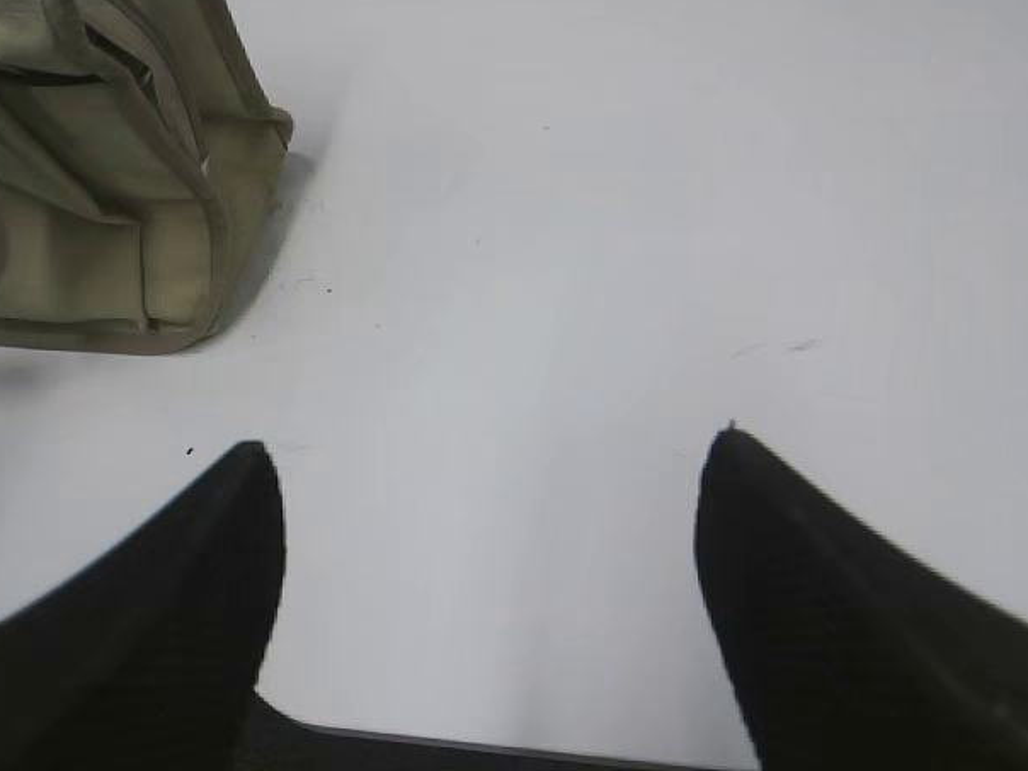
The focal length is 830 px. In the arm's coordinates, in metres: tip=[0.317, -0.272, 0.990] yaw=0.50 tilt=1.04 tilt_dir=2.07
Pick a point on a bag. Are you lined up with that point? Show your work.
Bag: at (118, 137)
Spot straight below the gripper: (481, 763)
Error right in the image ≈ -0.147 m
Error up in the image ≈ 0.213 m
Image right, in the arm's axes = (cos(yaw), sin(yaw)) = (cos(0.50), sin(0.50)) = (0.878, 0.479)
Image up, in the arm's axes = (-sin(yaw), cos(yaw)) = (-0.479, 0.878)
Move = error right × image right + error up × image up = -0.147 × (0.878, 0.479) + 0.213 × (-0.479, 0.878) = (-0.231, 0.117) m
Target = tip + move = (0.317, -0.272) + (-0.231, 0.117) = (0.086, -0.155) m
Distance to move = √((-0.231)² + 0.117²) = 0.259 m
Lined up (within 0.02 m)? 0.259 ≥ 0.02, so no
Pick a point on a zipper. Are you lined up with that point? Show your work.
Zipper: at (118, 0)
Spot straight below the gripper: (481, 763)
Error right in the image ≈ -0.141 m
Error up in the image ≈ 0.247 m
Image right, in the arm's axes = (cos(yaw), sin(yaw)) = (cos(0.50), sin(0.50)) = (0.878, 0.479)
Image up, in the arm's axes = (-sin(yaw), cos(yaw)) = (-0.479, 0.878)
Move = error right × image right + error up × image up = -0.141 × (0.878, 0.479) + 0.247 × (-0.479, 0.878) = (-0.242, 0.149) m
Target = tip + move = (0.317, -0.272) + (-0.242, 0.149) = (0.075, -0.123) m
Distance to move = √((-0.242)² + 0.149²) = 0.284 m
Lined up (within 0.02 m)? 0.284 ≥ 0.02, so no
